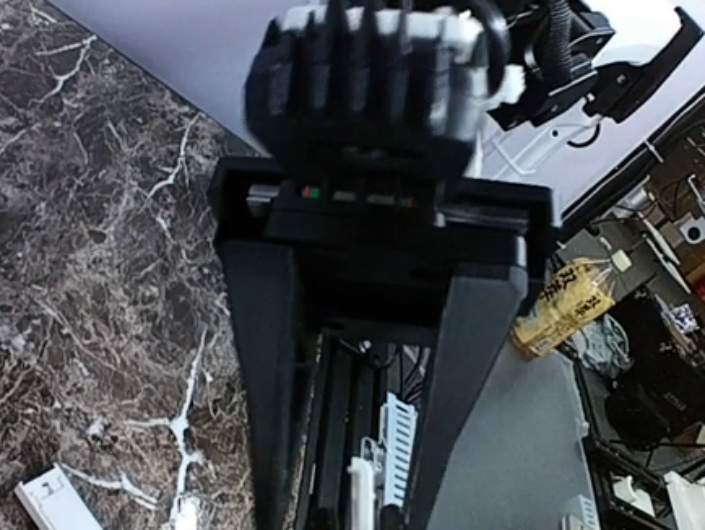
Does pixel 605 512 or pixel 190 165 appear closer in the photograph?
pixel 190 165

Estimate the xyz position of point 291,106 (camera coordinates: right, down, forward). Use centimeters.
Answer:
(-0.9, -2.2, 7.7)

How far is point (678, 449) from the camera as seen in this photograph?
302.1 centimetres

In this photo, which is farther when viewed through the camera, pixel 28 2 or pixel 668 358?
pixel 668 358

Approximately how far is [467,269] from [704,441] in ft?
12.72

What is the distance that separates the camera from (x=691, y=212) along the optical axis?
2.636ft

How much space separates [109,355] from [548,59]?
13.84 inches

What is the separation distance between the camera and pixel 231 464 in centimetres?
40.3

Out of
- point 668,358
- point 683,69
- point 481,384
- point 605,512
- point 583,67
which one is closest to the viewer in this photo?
point 481,384

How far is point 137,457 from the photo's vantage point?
353 mm

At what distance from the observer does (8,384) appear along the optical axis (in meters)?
0.32

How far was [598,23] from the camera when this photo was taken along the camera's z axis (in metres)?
0.24

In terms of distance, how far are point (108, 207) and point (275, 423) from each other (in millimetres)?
405

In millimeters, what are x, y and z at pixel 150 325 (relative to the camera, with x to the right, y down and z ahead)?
(-164, 51, 432)

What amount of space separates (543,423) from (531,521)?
18.8 cm

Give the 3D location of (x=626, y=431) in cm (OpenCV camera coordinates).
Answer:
(155.5, 96.2, 283.2)

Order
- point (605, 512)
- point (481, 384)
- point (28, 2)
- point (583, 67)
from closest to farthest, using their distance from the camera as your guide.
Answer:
point (481, 384), point (583, 67), point (28, 2), point (605, 512)

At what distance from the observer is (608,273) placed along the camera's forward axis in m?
0.79

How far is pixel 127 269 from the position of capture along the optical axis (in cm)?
45.1

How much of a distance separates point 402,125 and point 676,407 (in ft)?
11.25

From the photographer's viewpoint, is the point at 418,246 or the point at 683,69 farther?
the point at 683,69

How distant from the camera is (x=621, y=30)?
29.4 centimetres
